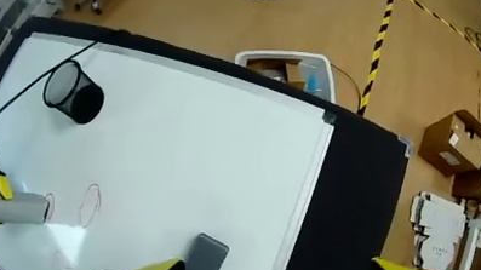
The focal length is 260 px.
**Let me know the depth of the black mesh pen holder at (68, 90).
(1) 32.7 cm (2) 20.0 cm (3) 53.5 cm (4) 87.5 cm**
(1)

